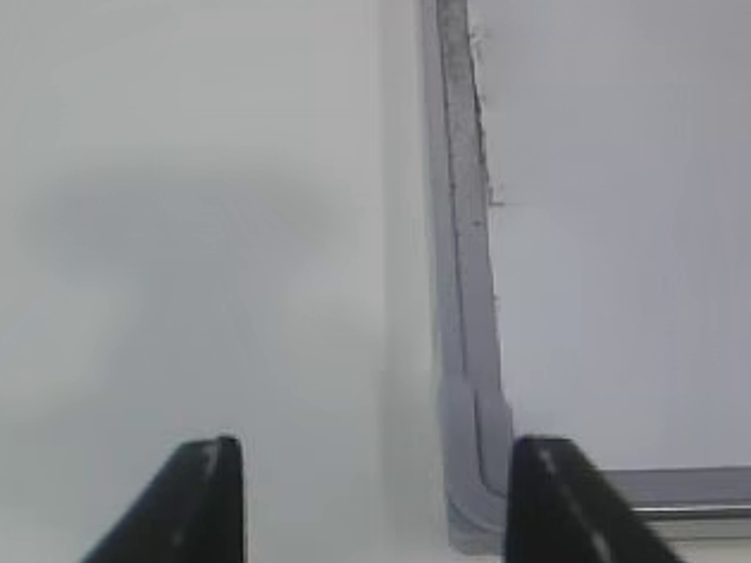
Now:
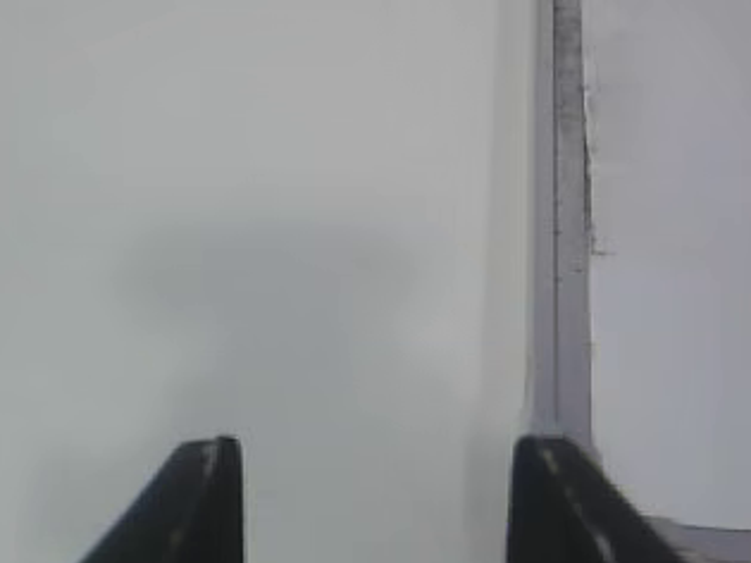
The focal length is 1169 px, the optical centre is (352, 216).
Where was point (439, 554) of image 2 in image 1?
[359, 525]
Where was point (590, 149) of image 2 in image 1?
[480, 97]
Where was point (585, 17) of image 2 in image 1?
out of view
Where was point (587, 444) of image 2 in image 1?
[498, 399]
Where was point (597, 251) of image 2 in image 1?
[495, 202]
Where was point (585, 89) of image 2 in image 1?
[472, 36]
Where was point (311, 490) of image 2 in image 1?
hidden
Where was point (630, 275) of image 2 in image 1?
[529, 224]
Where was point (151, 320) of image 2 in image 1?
[45, 313]
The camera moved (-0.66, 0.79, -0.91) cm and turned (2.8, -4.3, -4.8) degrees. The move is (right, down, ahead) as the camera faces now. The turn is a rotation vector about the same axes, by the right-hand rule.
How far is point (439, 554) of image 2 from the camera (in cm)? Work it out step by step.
Match in image 1: (359, 525)
Lens distortion: small
With the camera's turn undone = (359, 525) rotated by (-2.8, 4.3, 4.8) degrees = (419, 591)
Disparity in y = 591 − 554 = 37 px
Pixels from centre = 591 − 216 = 375 px
Depth = (focal length × move down − pixels from centre × move ahead) / disparity = (1169 × 0.79 − 375 × (-0.91)) / 37 = (923.51 − (-341.25)) / 37 = 1264.76 / 37 = 34.2 cm
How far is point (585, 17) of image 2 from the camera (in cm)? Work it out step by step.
Match in image 1: out of view, so can't triangulate
Estimated depth ≈ 47.7 cm
